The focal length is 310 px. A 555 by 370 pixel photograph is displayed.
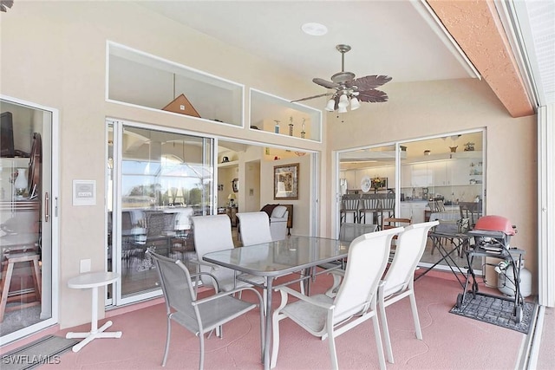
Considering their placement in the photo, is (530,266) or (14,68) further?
(530,266)

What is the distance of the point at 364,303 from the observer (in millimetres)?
2057

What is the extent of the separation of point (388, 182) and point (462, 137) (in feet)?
4.26

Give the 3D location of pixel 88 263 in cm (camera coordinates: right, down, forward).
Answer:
(-181, 75, 292)

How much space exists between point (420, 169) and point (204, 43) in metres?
3.61

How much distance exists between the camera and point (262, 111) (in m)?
4.85

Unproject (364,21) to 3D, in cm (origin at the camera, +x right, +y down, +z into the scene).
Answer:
(83, -156, 291)

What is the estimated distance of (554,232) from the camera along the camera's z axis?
3340 millimetres

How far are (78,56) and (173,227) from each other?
207cm

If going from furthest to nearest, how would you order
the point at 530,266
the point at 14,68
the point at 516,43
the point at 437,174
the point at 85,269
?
1. the point at 437,174
2. the point at 530,266
3. the point at 85,269
4. the point at 14,68
5. the point at 516,43

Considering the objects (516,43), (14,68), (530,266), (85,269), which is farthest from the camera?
(530,266)

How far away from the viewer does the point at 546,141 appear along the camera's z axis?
3.37 m

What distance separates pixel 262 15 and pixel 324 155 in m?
3.07

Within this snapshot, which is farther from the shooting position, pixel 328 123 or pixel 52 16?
pixel 328 123

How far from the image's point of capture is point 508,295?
3.53m

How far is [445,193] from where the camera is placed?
4.50 meters

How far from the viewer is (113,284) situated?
10.4 ft

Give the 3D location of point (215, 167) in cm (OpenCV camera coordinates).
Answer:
(-84, -23, 412)

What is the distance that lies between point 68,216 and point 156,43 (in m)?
2.07

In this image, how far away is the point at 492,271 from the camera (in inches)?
152

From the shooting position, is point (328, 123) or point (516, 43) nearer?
point (516, 43)

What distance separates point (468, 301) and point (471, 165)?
72.1 inches

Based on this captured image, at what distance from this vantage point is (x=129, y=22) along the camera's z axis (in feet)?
10.6
